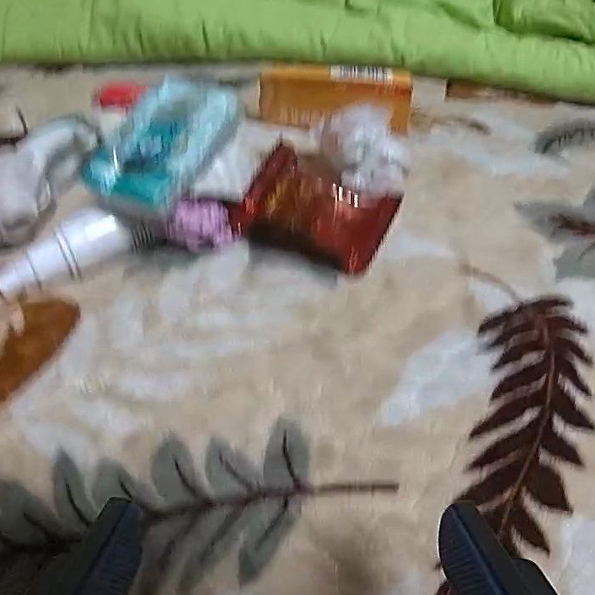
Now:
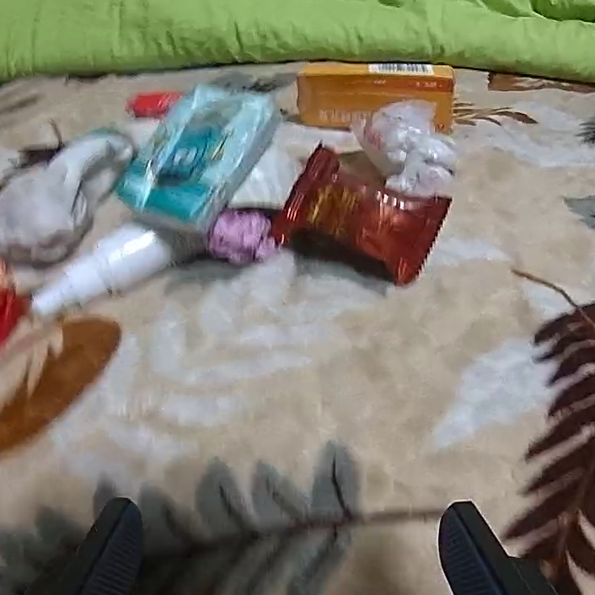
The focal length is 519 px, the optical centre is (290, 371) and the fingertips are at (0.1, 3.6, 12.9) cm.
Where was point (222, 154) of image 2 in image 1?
[186, 145]
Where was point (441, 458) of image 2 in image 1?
[388, 435]
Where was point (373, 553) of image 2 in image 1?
[322, 522]
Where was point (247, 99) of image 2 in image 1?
[212, 94]
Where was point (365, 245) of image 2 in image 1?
[319, 236]
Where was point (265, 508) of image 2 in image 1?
[218, 479]
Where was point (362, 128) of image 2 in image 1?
[321, 128]
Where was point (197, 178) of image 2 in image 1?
[162, 166]
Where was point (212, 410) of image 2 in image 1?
[168, 387]
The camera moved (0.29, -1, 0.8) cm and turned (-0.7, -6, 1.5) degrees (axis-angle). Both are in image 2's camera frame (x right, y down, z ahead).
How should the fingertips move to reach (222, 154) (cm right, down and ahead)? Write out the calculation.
Match in image 1: (186, 145)
Lens distortion: too large to triangulate
Estimated depth ≈ 21.4 cm
Right of the camera ≈ -3.0 cm
Down from the camera ≈ -9.6 cm
Offset = (right, down, depth) - fingertips = (-3.0, -9.6, 21.4) - (0.1, 3.6, 12.9) = (-3.1, -13.2, 8.5) cm
If I closed now, would that point be between the fingertips? no
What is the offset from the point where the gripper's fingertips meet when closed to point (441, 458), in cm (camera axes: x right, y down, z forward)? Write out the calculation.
Match in image 1: (388, 435)
Lens distortion: small
With the camera's turn undone = (388, 435) rotated by (0.7, 6, -1.5) degrees = (447, 427)
Parallax in y = 427 - 458 = -31 px
Pixels from centre = 427 - 371 = 56 px
Depth = (focal length · move down - pixels from centre · move ahead) / parallax = (519 · (-1) - 56 · 0.8) / (-31) = (-519 - 44.8) / (-31) = -563.8 / (-31) = 18.2 cm
Right of the camera ≈ 5.5 cm
Down from the camera ≈ 3.2 cm
Offset = (right, down, depth) - fingertips = (5.5, 3.2, 18.2) - (0.1, 3.6, 12.9) = (5.4, -0.4, 5.3) cm
If I closed now, would that point be between the fingertips? no
